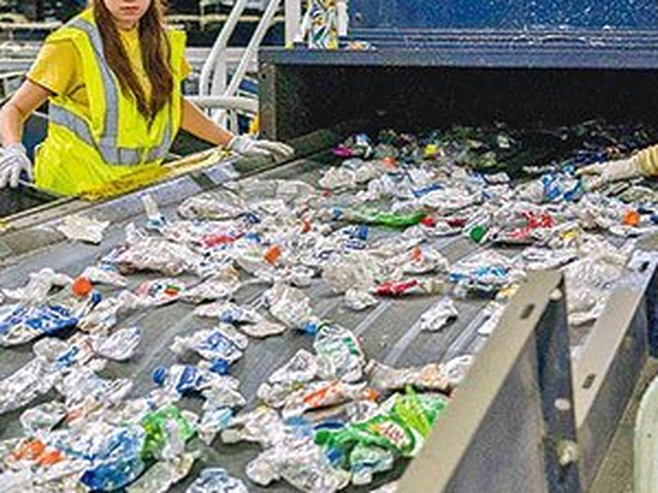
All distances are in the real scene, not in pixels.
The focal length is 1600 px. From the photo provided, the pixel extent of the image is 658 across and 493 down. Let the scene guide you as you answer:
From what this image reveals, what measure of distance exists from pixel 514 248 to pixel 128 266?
1013mm

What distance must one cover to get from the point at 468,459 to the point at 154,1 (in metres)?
3.16

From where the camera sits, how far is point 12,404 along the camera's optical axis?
308cm

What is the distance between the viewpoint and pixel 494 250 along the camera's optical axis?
4193 millimetres

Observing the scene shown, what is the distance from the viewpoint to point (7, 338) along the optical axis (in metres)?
3.42

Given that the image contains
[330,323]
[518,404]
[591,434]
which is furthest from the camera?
[330,323]

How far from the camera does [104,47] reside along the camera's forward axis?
15.6 ft

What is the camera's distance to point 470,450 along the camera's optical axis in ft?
6.43

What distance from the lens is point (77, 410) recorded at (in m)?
3.02

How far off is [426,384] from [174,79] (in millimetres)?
2152

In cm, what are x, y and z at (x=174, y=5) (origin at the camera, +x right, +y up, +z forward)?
(-153, 239, 1587)

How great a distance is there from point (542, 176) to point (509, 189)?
0.67ft

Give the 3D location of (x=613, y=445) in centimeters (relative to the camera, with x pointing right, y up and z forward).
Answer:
(51, -36, 286)

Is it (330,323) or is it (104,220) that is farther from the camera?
(104,220)

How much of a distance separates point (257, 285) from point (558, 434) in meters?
1.50

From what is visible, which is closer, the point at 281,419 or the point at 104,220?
the point at 281,419

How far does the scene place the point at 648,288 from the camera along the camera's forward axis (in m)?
3.15

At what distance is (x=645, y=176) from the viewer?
5001 mm

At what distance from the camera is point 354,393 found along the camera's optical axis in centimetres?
305

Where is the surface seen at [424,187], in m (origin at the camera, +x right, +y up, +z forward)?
(0.30, 0.18, 4.96)

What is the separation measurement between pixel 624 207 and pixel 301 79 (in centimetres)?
149

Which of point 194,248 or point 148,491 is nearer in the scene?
point 148,491

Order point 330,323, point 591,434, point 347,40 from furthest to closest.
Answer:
1. point 347,40
2. point 330,323
3. point 591,434
